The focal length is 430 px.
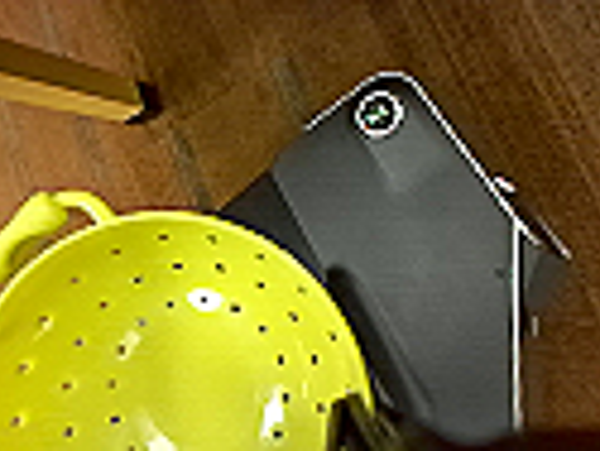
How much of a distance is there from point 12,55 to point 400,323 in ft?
2.534

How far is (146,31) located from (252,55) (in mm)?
318

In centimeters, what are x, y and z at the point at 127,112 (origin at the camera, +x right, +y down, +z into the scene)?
(-38.8, -25.4, 97.1)

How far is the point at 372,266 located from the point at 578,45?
1.597 feet

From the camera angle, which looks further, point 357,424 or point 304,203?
point 304,203

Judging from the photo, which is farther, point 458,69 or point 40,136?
point 40,136

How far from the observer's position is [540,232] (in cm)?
48.3

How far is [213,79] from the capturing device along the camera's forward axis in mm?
970

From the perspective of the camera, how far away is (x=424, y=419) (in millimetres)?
494

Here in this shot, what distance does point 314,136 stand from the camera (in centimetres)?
58.1

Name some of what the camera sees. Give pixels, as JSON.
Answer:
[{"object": "yellow-green colander", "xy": [136, 347]}]

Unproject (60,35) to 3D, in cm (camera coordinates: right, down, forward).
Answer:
(-66.2, -52.5, 119.0)

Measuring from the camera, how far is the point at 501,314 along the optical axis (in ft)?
1.506

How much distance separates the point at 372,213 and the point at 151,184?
2.355 ft

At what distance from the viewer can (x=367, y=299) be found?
21.04 inches

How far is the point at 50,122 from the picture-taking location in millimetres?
1243

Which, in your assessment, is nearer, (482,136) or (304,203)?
(304,203)

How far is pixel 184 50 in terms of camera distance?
3.279 feet
